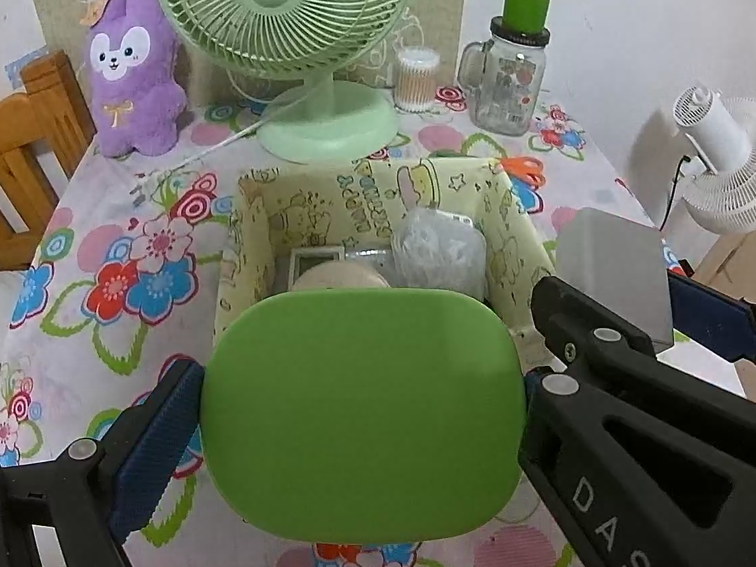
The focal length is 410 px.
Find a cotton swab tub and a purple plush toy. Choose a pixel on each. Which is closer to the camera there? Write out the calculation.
Cotton swab tub: at (416, 79), depth ~ 48.8 cm
Purple plush toy: at (130, 68), depth ~ 39.7 cm
Compare the depths: 39.7 < 48.8
Closer to the camera: purple plush toy
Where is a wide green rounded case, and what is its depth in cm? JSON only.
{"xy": [363, 412], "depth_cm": 10.1}
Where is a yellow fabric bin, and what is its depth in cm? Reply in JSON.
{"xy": [249, 243], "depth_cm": 27.0}
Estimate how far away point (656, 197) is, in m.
0.86
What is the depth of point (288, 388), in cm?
10.4
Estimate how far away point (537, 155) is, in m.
0.47
